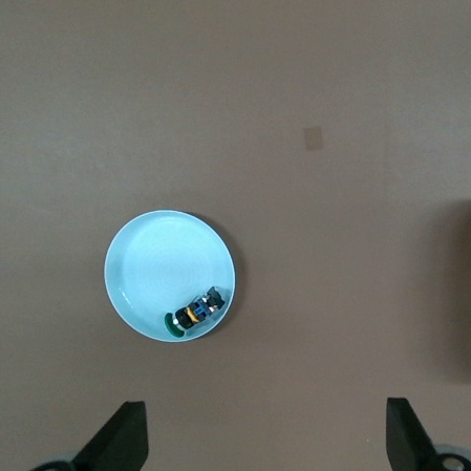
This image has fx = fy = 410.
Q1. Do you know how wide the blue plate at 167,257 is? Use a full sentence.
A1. For the blue plate at 167,257, the width is 0.183 m.

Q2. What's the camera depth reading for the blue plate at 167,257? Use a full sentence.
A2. Seen from the camera, the blue plate at 167,257 lies at a depth of 0.568 m.

